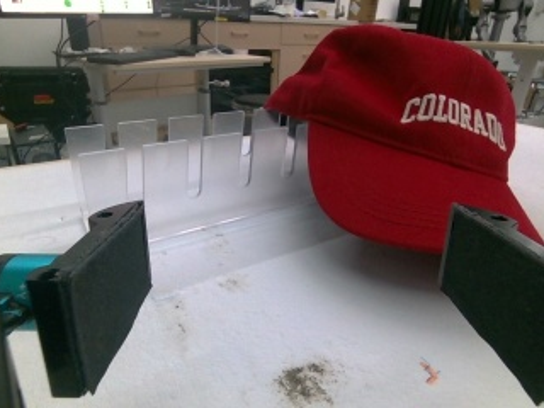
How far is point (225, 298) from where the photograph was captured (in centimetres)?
20.2

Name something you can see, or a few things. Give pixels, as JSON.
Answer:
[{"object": "clear rack", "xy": [187, 174]}]

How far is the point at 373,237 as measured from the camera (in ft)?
0.665

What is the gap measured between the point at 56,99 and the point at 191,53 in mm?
1264

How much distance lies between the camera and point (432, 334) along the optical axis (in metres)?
0.185

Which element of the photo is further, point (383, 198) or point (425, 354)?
point (383, 198)

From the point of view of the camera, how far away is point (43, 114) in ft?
7.966

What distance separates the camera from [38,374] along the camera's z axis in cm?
15.2

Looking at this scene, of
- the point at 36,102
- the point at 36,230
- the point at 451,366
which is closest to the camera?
the point at 451,366

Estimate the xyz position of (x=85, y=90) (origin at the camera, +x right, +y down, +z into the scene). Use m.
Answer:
(-1.252, -0.760, 2.425)

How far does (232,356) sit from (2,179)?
11.76 inches

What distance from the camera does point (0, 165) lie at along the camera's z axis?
1.242 meters

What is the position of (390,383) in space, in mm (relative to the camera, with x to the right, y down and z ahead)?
(50, 77, 158)

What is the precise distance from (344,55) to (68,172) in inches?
10.83

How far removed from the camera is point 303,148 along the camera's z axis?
0.957 feet

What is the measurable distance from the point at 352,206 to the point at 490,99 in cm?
13.9

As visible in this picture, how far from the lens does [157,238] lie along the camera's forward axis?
250 millimetres

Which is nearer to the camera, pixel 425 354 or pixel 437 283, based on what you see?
pixel 425 354
